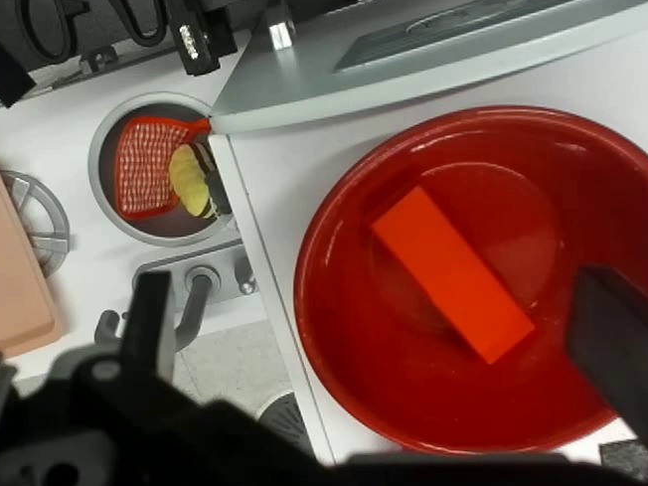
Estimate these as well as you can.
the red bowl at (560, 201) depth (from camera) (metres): 0.330
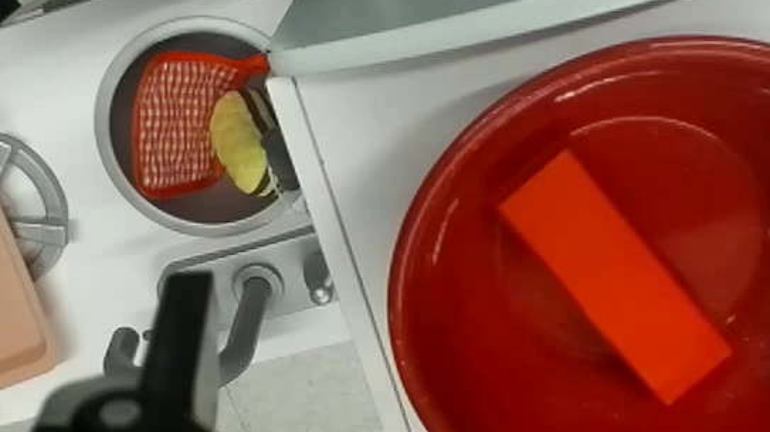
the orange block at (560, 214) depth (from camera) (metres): 0.327
